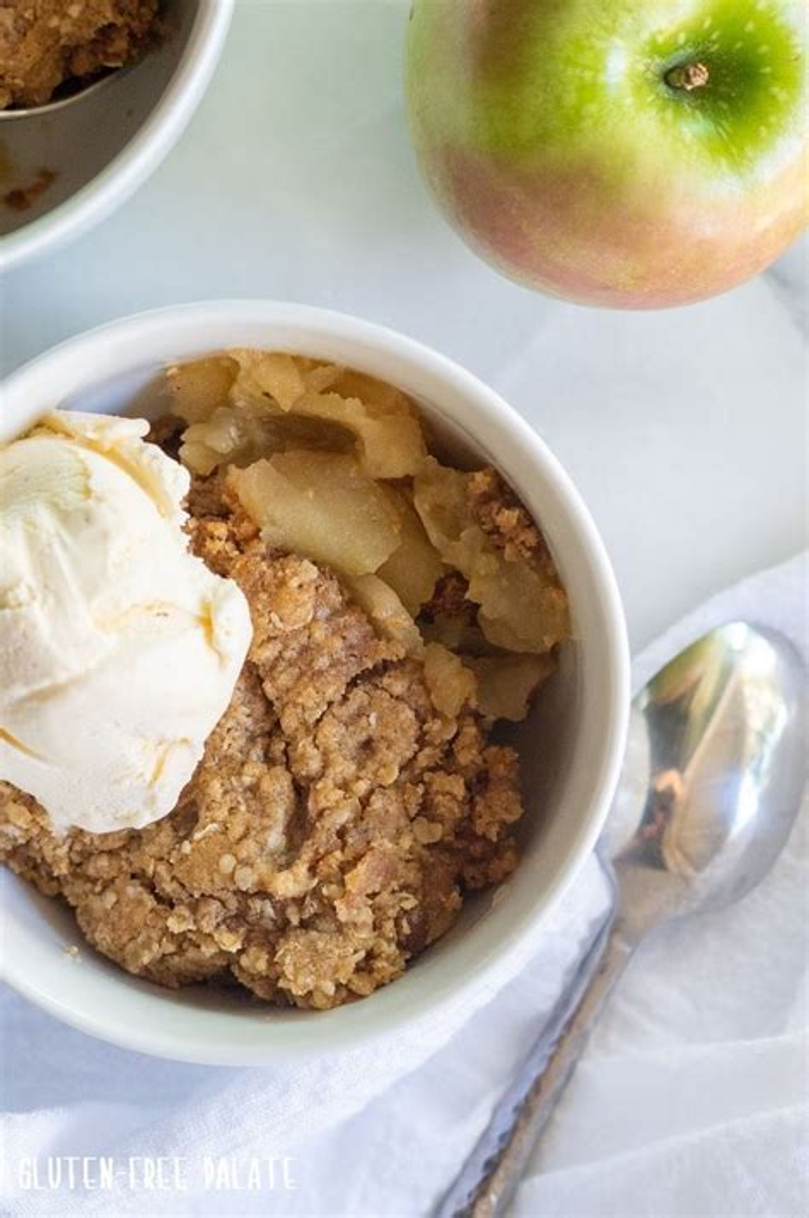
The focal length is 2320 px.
[INFO] pixel (772, 302) vs the cooked apple slice at pixel (320, 509) farther: pixel (772, 302)
[INFO] far object pixel (183, 698) vs pixel (287, 104): pixel (287, 104)
[INFO] Euclidean pixel (183, 698)–the cooked apple slice at pixel (320, 509): 4 centimetres
[INFO] depth to pixel (586, 625): 38 centimetres
